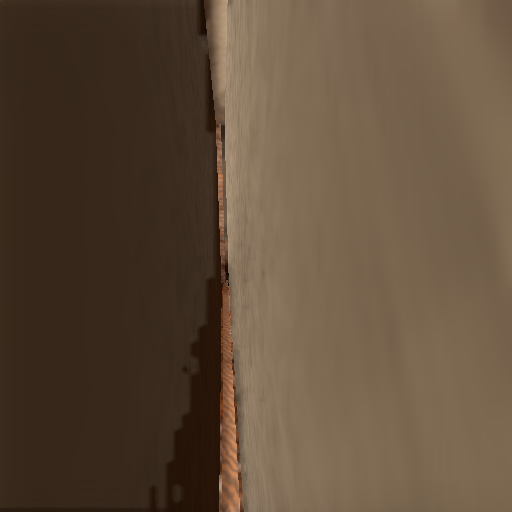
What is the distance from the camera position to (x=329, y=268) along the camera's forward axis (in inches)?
4.53

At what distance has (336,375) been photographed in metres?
0.111

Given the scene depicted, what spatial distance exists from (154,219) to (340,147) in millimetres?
177

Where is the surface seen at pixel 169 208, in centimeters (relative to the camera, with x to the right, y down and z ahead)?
(-10.7, -5.9, 27.3)

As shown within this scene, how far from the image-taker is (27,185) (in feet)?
0.247

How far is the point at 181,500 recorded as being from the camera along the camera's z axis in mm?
289

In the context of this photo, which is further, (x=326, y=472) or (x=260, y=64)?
(x=260, y=64)

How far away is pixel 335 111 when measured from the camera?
10.4 cm

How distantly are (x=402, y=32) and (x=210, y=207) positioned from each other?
1138 mm

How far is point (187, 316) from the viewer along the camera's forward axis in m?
0.375

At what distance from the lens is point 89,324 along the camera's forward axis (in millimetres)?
107

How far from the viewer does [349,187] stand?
0.095m

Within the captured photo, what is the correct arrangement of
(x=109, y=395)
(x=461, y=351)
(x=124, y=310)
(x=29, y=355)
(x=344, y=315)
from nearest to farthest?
(x=461, y=351) → (x=29, y=355) → (x=344, y=315) → (x=109, y=395) → (x=124, y=310)

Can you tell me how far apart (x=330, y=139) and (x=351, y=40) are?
0.036 metres

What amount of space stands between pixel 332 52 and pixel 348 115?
0.129ft

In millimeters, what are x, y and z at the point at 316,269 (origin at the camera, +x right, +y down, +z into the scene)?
(36, 8, 131)

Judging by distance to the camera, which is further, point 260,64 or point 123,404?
point 260,64

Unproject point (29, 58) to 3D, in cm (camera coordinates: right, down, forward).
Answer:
(-8.0, -7.0, 7.8)

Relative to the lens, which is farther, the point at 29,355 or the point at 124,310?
the point at 124,310

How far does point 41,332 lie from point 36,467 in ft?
0.148

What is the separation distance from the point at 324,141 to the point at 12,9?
0.125m

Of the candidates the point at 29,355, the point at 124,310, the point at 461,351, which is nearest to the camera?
the point at 461,351

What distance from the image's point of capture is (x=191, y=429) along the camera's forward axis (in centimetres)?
38.0
